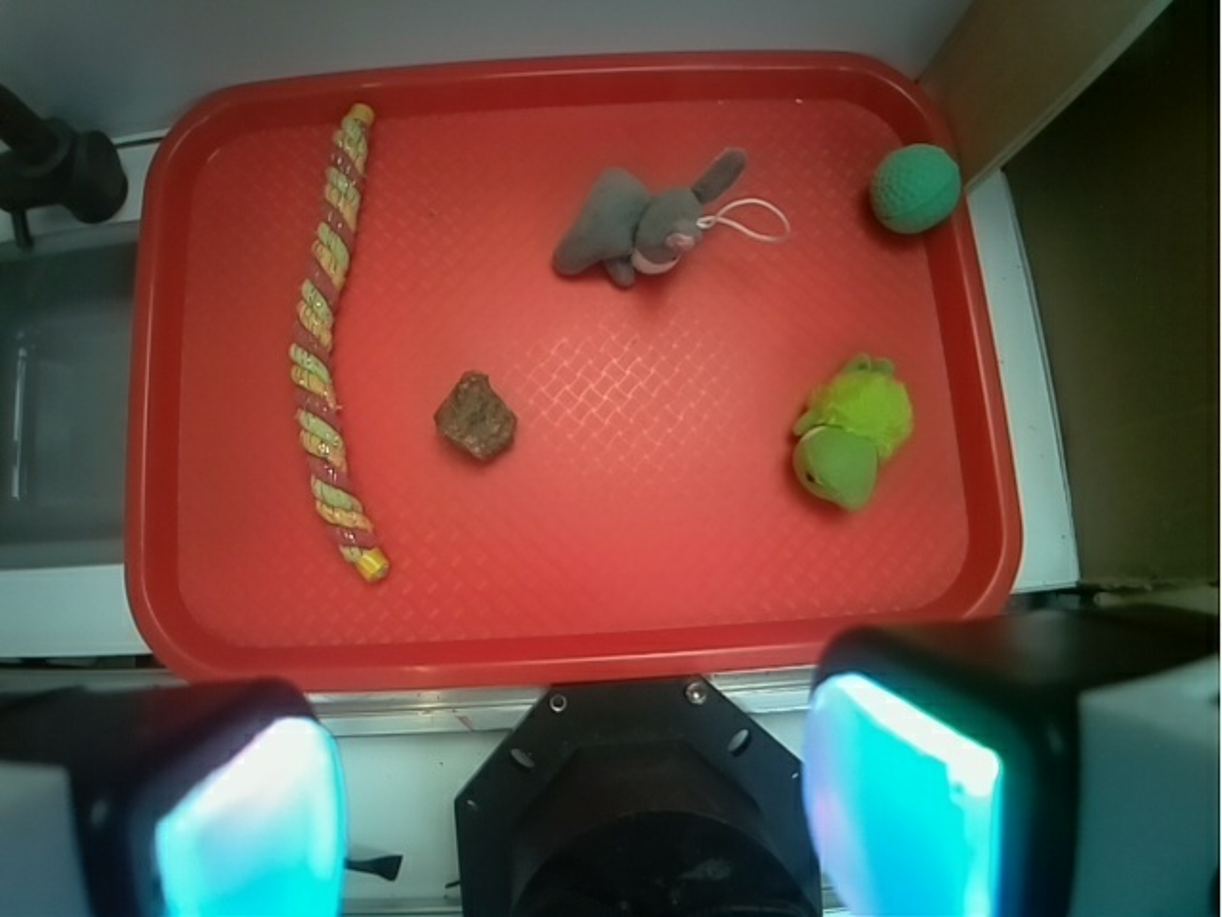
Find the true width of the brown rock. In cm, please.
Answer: about 3 centimetres
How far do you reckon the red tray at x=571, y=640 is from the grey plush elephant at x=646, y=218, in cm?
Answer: about 19 centimetres
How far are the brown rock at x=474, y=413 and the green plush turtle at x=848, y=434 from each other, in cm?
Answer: about 16 centimetres
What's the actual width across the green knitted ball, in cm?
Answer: about 4 centimetres
